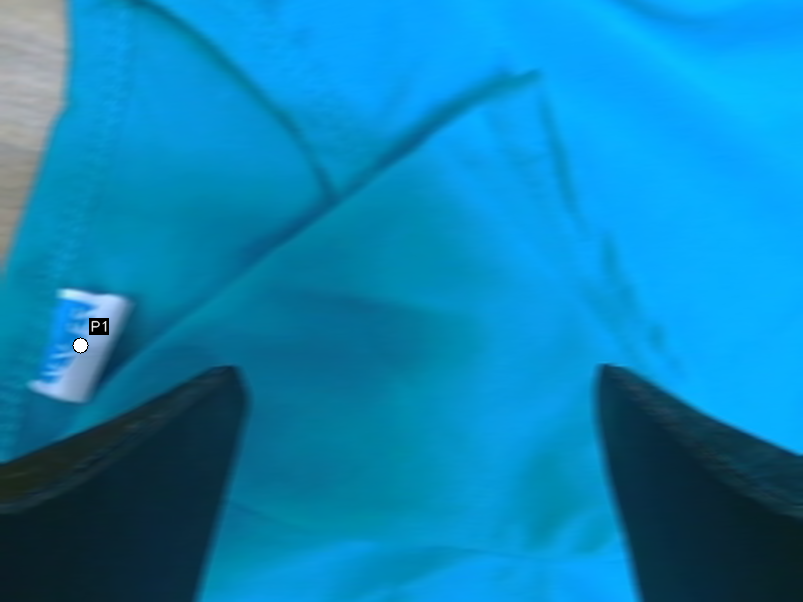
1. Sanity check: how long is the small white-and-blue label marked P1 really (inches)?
around 1.0 inches
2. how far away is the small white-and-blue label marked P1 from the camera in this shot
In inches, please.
around 6.0 inches
